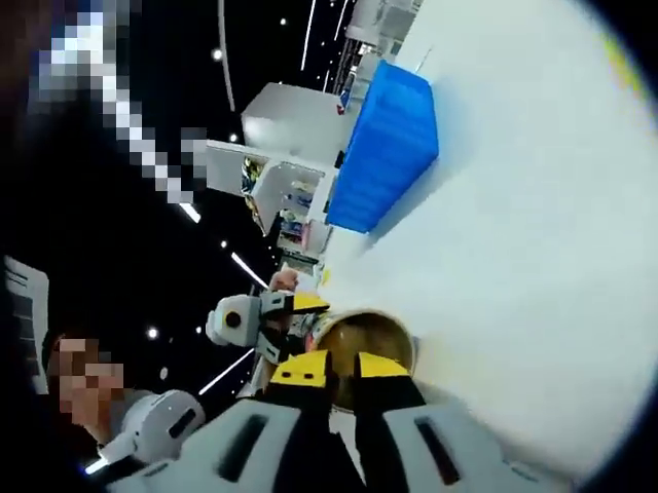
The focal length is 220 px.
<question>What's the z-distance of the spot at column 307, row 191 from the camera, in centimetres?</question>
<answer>140.4</answer>
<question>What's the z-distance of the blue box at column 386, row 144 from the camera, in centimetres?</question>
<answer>17.2</answer>
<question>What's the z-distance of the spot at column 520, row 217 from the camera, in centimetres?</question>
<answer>7.3</answer>
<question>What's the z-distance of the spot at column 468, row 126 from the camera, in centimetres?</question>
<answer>12.6</answer>
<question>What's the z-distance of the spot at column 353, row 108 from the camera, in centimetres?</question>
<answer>237.0</answer>
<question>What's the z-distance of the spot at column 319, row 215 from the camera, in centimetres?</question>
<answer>123.8</answer>
